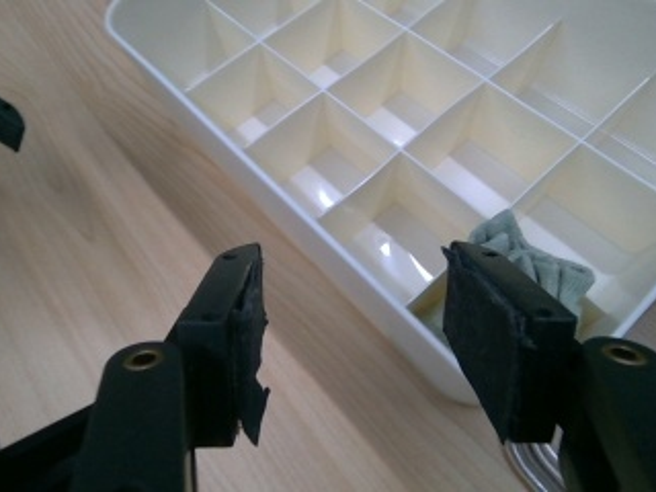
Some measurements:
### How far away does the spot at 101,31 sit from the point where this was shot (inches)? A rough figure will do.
14 in

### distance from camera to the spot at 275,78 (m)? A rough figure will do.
0.28 m

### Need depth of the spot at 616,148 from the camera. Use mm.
258 mm

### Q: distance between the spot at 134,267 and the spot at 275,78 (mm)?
143 mm

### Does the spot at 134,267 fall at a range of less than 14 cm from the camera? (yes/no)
no

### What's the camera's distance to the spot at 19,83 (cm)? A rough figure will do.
34 cm

